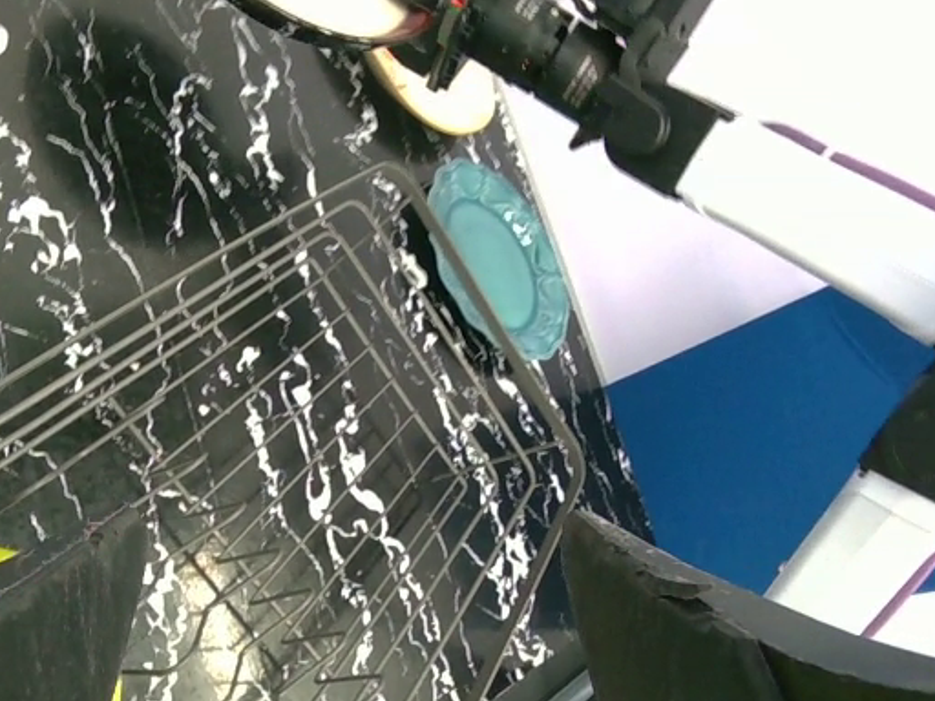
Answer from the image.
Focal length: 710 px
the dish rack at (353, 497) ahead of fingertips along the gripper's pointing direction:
20.5 cm
